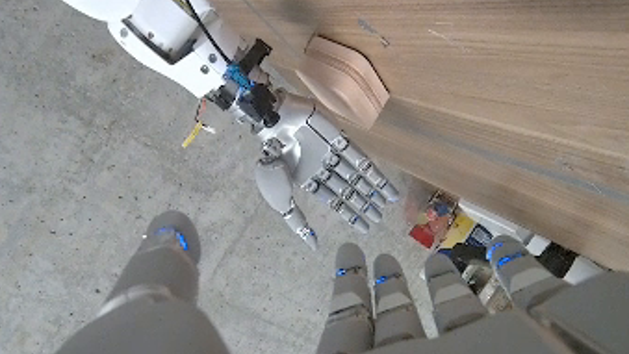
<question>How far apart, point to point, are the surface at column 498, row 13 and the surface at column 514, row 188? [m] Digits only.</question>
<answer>0.324</answer>
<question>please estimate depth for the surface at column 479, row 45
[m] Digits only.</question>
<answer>0.336</answer>
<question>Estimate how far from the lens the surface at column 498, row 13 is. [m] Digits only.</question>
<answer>0.294</answer>
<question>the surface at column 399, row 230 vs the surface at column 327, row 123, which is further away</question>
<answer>surface at column 399, row 230</answer>
